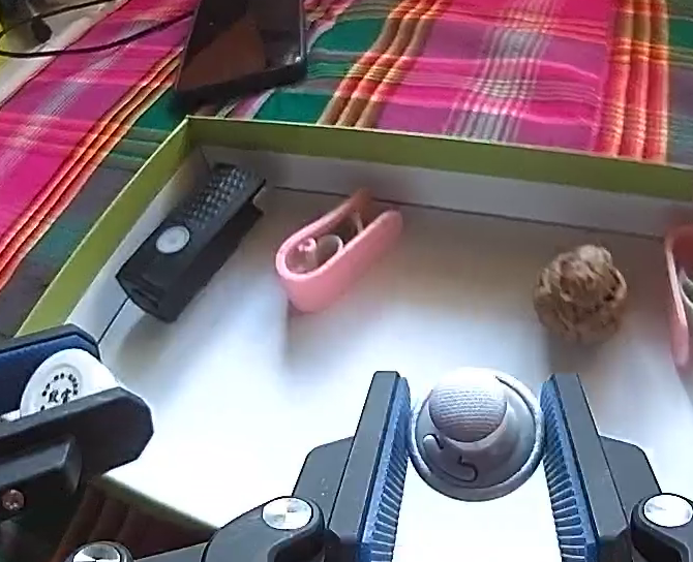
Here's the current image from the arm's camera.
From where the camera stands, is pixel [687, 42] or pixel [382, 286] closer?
pixel [382, 286]
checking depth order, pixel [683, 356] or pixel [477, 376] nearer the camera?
pixel [477, 376]
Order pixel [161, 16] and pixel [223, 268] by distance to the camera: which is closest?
pixel [223, 268]
